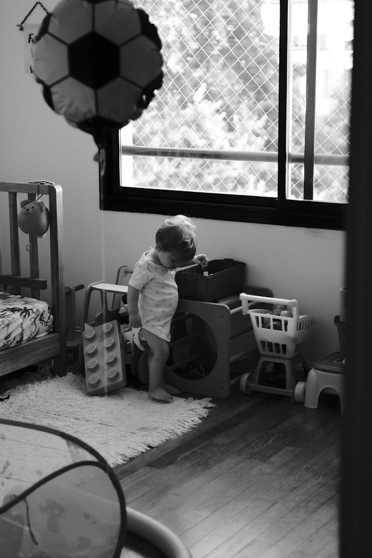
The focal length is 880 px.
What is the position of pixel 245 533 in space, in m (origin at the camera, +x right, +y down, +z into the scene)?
(0.17, 0.72, 2.48)

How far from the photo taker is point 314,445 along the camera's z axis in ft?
10.3

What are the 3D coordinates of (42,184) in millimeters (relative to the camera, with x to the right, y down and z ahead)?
(-619, -409, 3779)

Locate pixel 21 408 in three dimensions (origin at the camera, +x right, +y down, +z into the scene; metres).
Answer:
(-0.65, 0.51, 3.47)

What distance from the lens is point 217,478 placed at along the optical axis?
2.85 metres

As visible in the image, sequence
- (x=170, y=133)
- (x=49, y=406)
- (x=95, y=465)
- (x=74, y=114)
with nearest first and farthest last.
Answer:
(x=74, y=114)
(x=95, y=465)
(x=49, y=406)
(x=170, y=133)

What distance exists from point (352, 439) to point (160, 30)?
338 centimetres

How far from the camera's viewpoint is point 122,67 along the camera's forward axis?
1433mm

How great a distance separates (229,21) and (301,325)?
1371 millimetres

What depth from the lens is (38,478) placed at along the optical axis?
202 centimetres

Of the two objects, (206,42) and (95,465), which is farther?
(206,42)

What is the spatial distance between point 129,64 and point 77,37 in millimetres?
93

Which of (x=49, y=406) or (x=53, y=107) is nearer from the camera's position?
(x=53, y=107)

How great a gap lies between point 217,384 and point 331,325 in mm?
568

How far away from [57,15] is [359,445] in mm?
882

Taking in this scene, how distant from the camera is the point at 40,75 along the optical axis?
1.48 meters

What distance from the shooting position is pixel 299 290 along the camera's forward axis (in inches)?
152

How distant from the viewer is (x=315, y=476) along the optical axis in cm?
287

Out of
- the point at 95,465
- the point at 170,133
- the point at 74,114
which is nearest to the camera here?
the point at 74,114

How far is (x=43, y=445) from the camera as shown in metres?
2.07

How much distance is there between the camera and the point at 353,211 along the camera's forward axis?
915mm

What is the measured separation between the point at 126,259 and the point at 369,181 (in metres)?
3.43

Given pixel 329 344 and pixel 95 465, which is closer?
pixel 95 465
